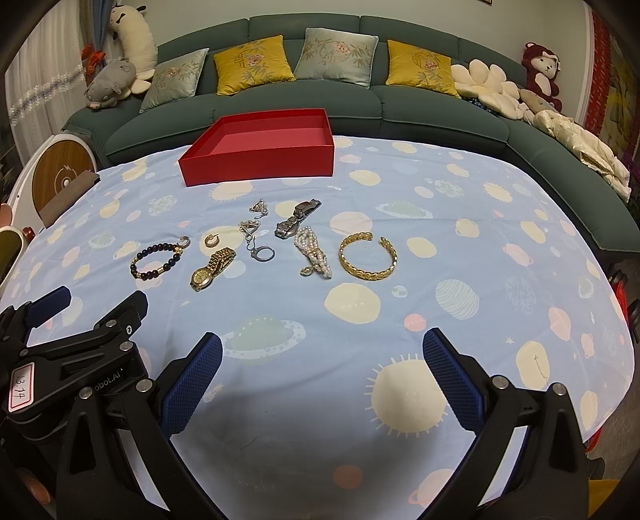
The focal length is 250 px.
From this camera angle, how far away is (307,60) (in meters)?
1.02

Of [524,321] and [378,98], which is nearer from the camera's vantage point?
[524,321]

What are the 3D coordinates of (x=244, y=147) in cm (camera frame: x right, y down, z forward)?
(-15.4, -22.8, 44.6)

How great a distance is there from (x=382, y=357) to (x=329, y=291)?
0.246ft

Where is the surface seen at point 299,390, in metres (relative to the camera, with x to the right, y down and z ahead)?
(-0.015, 0.094, 0.159)

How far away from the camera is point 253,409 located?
14.8 centimetres

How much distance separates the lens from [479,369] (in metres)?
0.07

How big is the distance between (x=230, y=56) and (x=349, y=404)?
157.8 centimetres

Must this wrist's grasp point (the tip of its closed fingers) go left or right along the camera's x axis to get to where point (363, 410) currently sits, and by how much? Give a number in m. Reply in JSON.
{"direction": "right", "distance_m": 0.029}

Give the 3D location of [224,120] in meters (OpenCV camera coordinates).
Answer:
(-0.222, -0.321, 0.471)

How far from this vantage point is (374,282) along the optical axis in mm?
224

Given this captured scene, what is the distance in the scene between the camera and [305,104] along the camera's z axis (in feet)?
2.79

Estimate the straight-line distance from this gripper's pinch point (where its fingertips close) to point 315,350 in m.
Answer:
0.06

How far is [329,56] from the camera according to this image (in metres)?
0.97

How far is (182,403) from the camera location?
0.07 meters

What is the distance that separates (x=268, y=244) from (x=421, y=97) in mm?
1080

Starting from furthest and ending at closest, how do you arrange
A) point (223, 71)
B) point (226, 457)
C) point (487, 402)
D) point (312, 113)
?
point (223, 71)
point (312, 113)
point (226, 457)
point (487, 402)

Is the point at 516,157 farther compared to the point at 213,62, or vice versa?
the point at 213,62

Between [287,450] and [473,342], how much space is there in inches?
6.86

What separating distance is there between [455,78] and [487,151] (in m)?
0.56

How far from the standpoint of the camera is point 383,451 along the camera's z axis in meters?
0.13

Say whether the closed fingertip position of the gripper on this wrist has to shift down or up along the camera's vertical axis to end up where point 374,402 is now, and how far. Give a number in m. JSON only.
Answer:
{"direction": "down", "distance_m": 0.065}

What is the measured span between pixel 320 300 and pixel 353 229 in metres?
0.10

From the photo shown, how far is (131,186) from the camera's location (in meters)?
0.37

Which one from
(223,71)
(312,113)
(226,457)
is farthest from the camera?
(223,71)

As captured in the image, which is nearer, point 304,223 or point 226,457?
point 226,457

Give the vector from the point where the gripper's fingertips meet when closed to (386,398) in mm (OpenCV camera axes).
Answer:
(46, 64, 24)
